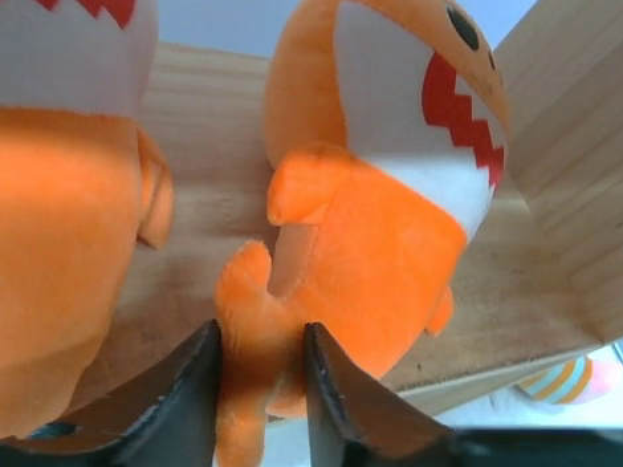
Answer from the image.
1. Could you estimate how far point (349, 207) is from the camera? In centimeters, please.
18.0 centimeters
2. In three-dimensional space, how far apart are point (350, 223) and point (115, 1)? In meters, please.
0.099 meters
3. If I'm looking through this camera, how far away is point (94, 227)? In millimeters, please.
139 millimeters
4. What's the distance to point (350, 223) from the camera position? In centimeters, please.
17.9 centimeters
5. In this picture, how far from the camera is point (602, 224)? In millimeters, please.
303 millimeters
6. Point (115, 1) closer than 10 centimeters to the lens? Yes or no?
no
